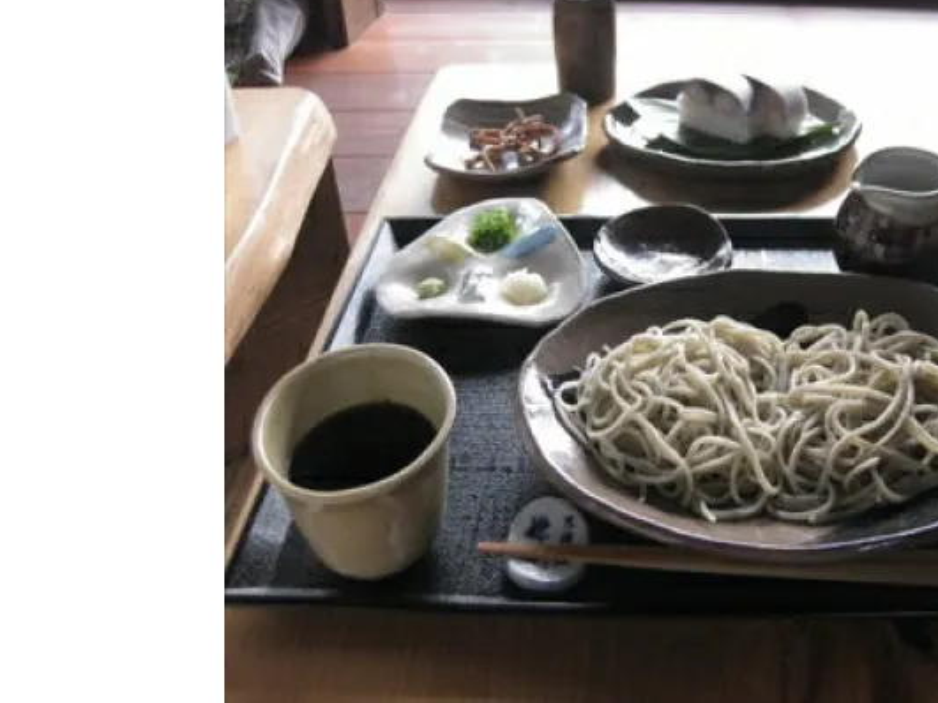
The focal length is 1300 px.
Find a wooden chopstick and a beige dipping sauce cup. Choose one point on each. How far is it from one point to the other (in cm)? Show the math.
Wooden chopstick: pixel (854, 573), depth ≈ 51.4 cm
Beige dipping sauce cup: pixel (375, 506), depth ≈ 50.0 cm
Difference in the image plane ≈ 18.8 cm
Depth difference = 51.4 - 50.0 = 1.4 cm
Straight-line distance = √(difference in the image plane² + depth difference²) = √(18.8² + 1.4²) = 18.9 cm
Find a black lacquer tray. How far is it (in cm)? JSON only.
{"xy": [636, 592], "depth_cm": 52.7}
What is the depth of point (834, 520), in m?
0.532
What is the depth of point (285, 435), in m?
0.527
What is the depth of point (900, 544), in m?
0.504
